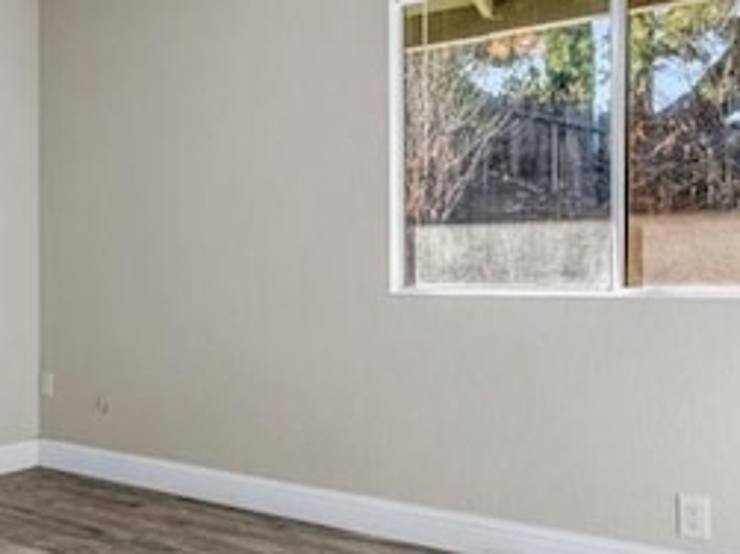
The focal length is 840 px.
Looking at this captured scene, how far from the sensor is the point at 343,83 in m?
3.60

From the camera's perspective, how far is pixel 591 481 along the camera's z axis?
3103 millimetres

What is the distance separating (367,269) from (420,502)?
37.7 inches

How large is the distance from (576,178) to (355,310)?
1.00 metres

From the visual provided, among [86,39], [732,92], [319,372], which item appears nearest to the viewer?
[732,92]

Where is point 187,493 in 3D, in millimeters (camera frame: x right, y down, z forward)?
(-886, 1037, 3927)

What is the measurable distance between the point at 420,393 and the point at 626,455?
2.55 ft

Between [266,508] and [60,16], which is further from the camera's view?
[60,16]

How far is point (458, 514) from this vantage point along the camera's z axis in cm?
333

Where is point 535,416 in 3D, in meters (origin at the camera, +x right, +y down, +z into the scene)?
(0.57, 0.51, 3.21)

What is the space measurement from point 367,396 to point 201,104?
1586 millimetres

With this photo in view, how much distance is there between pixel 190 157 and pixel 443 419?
1.72m

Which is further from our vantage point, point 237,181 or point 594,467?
point 237,181

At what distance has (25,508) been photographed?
3622 mm

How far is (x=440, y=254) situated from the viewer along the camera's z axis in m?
3.49

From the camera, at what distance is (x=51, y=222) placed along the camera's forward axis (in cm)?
444

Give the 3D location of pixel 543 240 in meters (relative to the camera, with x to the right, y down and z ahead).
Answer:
(0.62, -0.14, 3.31)

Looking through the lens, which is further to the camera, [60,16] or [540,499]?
[60,16]

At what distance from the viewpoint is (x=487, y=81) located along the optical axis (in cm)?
344

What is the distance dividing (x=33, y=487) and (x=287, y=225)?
72.3 inches

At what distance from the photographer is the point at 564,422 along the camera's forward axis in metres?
3.15

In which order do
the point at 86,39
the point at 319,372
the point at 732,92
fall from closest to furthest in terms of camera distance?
the point at 732,92 < the point at 319,372 < the point at 86,39

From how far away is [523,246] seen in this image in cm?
334
